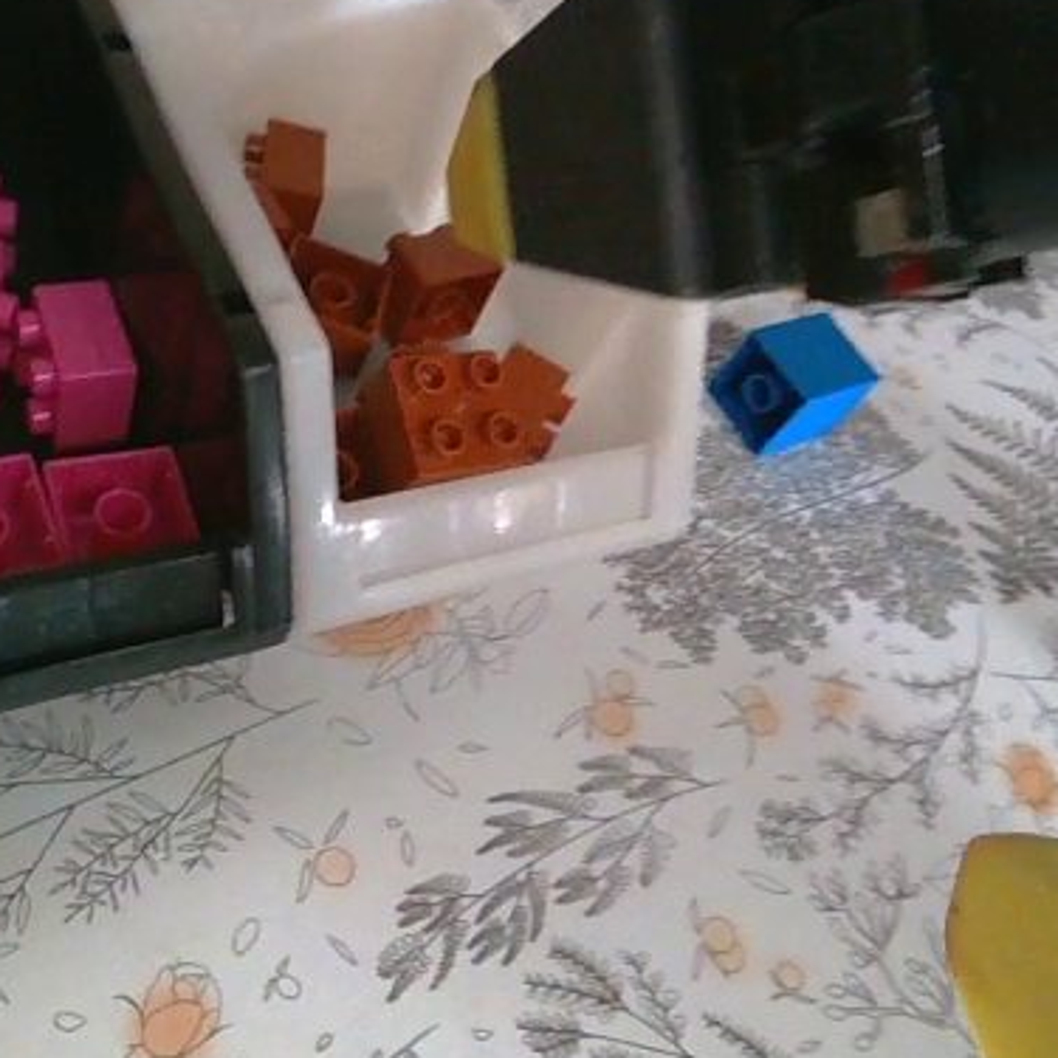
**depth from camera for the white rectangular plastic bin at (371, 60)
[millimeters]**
342 mm

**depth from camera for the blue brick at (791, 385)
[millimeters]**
354 mm

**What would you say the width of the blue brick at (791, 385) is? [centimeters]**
4.6 cm

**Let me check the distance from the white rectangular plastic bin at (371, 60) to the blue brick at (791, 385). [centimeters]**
16.9 cm

